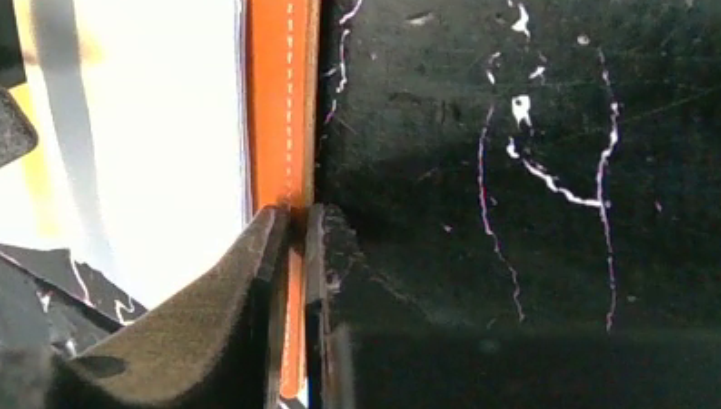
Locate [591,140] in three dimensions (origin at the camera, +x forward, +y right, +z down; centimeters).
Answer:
(10.9, 3.2, -0.9)

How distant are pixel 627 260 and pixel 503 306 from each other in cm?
2.7

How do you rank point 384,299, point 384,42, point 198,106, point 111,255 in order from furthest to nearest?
point 111,255, point 198,106, point 384,42, point 384,299

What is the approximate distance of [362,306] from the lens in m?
0.093

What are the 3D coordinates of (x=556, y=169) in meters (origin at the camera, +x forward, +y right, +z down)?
(0.115, 0.028, -0.005)

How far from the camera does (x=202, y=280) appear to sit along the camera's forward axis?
0.104 meters

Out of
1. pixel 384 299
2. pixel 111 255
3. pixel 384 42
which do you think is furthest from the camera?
pixel 111 255

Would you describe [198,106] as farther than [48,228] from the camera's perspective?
No

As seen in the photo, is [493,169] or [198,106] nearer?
[493,169]

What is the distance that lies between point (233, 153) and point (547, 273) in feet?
0.197

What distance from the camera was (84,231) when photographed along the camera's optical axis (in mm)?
189

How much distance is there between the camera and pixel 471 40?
0.367 ft

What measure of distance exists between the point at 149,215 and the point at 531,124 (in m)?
0.092

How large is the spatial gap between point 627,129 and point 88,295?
7.67 inches

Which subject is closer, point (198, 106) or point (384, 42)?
point (384, 42)

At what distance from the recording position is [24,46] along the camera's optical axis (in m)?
0.160

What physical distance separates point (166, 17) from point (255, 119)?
0.024 m

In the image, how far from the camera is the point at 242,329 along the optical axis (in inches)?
3.63

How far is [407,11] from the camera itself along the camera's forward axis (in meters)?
0.116

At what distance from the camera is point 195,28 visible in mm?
134

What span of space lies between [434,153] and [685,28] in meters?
0.046

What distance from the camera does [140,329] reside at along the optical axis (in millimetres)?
88

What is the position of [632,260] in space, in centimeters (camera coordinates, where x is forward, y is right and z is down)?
(11.5, 3.9, 0.8)
